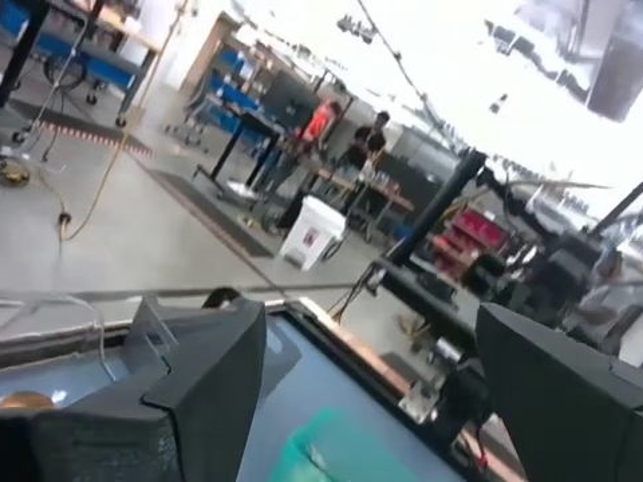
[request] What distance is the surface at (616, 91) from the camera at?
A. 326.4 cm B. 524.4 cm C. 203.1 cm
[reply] A
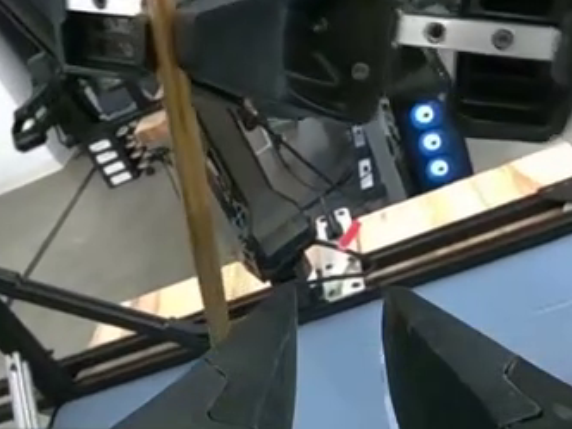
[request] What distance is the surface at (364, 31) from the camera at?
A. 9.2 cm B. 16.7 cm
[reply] B
